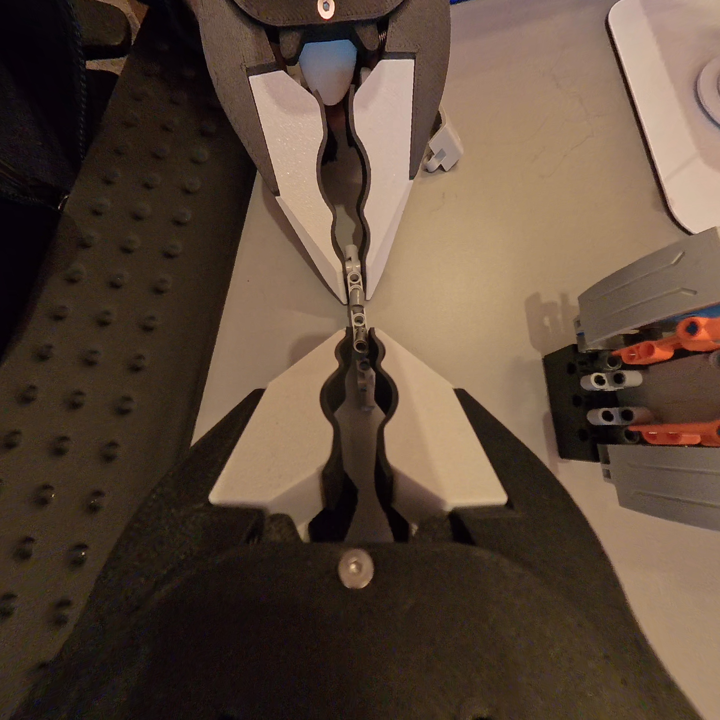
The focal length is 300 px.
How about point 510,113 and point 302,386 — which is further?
point 510,113

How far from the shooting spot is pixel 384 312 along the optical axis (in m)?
0.182

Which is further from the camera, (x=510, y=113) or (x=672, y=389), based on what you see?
(x=510, y=113)

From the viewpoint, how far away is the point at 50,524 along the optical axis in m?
0.134

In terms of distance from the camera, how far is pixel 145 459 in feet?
0.474

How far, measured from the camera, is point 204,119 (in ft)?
0.627

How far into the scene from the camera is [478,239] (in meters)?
0.194

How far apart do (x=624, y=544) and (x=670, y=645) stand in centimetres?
4.4

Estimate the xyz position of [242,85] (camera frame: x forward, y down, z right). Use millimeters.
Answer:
(116, -105, -45)

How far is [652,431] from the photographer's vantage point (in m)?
0.115

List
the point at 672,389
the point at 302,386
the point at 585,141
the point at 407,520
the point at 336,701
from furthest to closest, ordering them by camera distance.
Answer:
the point at 585,141 > the point at 672,389 > the point at 302,386 > the point at 407,520 > the point at 336,701

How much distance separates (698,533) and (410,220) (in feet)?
0.754

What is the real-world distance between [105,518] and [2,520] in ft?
0.146

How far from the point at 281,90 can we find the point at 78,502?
19.6cm

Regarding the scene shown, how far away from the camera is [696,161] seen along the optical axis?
0.671 feet

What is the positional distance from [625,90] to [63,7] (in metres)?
0.358

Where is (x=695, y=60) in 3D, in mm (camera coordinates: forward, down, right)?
(227, -225, 252)

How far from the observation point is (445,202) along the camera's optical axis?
20.1 cm

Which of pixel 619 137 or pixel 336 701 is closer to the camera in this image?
pixel 336 701

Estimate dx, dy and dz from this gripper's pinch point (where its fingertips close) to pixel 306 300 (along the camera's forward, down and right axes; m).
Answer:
(0.031, -0.021, -0.033)

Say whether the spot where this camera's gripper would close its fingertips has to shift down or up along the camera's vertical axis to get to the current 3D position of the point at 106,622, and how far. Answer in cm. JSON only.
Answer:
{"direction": "down", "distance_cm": 5.5}

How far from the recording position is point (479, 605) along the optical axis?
0.045m

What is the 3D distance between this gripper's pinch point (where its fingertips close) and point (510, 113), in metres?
0.208

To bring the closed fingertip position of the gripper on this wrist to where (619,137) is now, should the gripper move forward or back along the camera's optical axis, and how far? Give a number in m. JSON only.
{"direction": "forward", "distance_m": 0.061}

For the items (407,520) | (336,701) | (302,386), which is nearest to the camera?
(336,701)

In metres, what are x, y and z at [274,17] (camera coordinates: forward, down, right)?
(0.104, -0.118, -0.030)

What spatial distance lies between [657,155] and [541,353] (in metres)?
0.170
